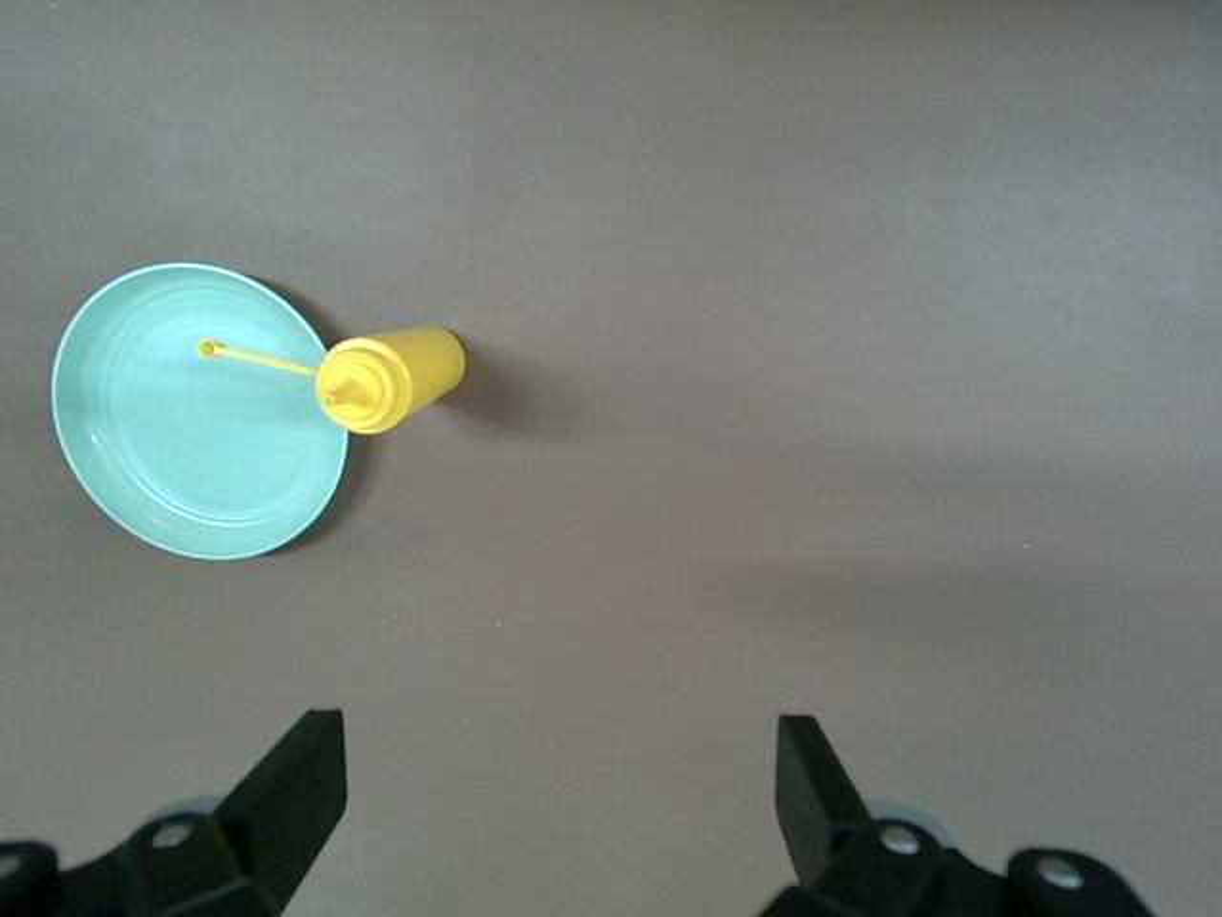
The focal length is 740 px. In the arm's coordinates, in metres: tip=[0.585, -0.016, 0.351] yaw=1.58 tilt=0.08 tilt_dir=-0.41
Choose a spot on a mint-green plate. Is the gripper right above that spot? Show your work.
Mint-green plate: pixel (210, 457)
Spot straight below the gripper: (610, 452)
Offset right in the image ≈ -0.276 m
Offset up in the image ≈ 0.002 m
Image right, in the arm's axes = (cos(yaw), sin(yaw)) = (cos(1.58), sin(1.58)) = (-0.009, 1.000)
Image up, in the arm's axes = (-sin(yaw), cos(yaw)) = (-1.000, -0.009)
Move = offset right × image right + offset up × image up = -0.276 × (-0.009, 1.000) + 0.002 × (-1.000, -0.009) = (0.000, -0.276) m
Target = tip + move = (0.585, -0.016) + (0.000, -0.276) = (0.585, -0.292) m
Length of the move = √(0.000² + (-0.276)²) = 0.276 m
Lined up (within 0.02 m)? 0.276 ≥ 0.02, so no
